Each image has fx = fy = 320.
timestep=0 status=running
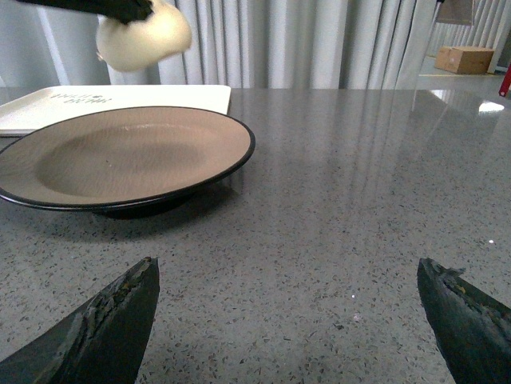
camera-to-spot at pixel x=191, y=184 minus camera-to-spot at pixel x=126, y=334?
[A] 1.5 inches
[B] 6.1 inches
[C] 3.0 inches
[B] 6.1 inches

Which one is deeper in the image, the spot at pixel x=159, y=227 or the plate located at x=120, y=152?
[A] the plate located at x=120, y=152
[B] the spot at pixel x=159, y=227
[A] the plate located at x=120, y=152

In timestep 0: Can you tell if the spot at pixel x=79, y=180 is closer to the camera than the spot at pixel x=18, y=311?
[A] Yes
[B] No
[B] No

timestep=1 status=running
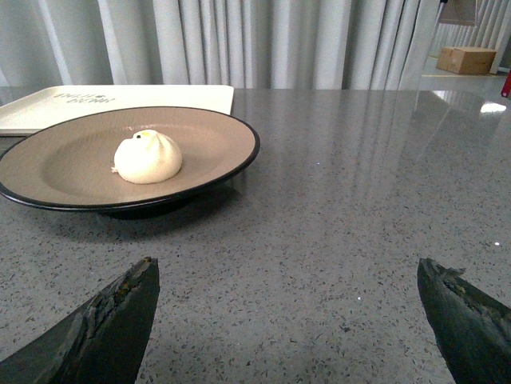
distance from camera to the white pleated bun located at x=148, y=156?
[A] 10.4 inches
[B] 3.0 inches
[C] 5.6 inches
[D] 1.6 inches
[A] 10.4 inches

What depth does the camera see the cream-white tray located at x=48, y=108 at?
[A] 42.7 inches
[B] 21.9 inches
[B] 21.9 inches

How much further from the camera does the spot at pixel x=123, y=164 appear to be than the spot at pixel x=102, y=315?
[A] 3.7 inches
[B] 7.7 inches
[B] 7.7 inches

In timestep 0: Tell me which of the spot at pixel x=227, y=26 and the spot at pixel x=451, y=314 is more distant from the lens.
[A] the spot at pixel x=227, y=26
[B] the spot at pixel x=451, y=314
[A] the spot at pixel x=227, y=26

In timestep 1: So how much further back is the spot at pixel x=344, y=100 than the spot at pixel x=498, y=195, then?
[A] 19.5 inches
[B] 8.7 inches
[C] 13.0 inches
[C] 13.0 inches

